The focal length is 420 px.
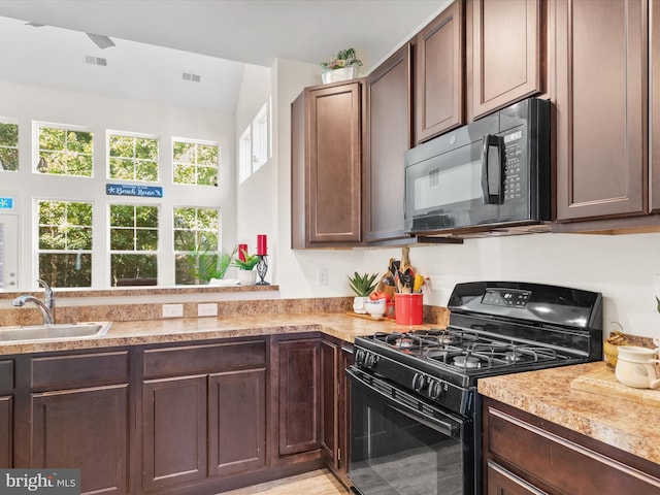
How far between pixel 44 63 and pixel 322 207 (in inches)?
213

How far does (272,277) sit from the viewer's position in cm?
301

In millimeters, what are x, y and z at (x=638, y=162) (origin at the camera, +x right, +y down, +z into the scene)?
(840, -232, 1140)

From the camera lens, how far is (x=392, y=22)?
2562 mm

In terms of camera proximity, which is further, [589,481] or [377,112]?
[377,112]

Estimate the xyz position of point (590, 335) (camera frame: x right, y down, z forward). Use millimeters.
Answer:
(949, 321, 1526)

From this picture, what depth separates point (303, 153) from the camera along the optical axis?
109 inches

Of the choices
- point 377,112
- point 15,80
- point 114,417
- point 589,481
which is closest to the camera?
point 589,481

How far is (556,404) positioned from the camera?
1.06 metres

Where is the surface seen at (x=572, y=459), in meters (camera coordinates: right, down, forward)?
(0.58, 0.51, 1.01)

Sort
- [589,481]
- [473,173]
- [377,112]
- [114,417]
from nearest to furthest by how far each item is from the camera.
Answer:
[589,481] < [473,173] < [114,417] < [377,112]

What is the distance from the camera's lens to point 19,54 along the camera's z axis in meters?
5.59

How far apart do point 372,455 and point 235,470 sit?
2.74 ft

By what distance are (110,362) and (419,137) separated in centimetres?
183

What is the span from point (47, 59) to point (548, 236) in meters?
6.67

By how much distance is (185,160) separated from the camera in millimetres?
6832

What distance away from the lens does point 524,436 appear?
1.14m

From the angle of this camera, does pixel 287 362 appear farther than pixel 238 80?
No

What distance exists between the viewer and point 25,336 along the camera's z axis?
221 centimetres

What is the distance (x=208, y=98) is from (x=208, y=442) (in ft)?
19.2

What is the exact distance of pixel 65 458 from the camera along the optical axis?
1.91 m

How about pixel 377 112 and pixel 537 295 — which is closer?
pixel 537 295

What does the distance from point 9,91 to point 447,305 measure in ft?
21.7
